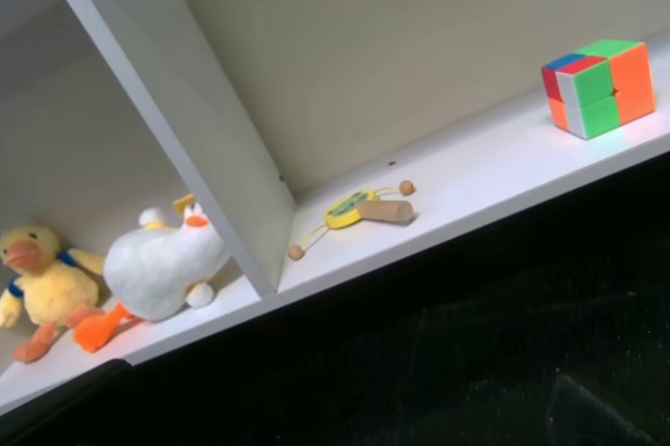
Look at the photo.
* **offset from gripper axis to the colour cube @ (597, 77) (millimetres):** right by 163, up by 27
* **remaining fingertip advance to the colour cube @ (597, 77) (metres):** 0.243
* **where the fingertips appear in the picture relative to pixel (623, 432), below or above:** above
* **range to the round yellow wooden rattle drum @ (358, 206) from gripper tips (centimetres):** 27.2
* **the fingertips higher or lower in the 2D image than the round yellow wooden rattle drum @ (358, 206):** lower
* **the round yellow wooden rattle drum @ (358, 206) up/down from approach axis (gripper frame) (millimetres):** down by 78
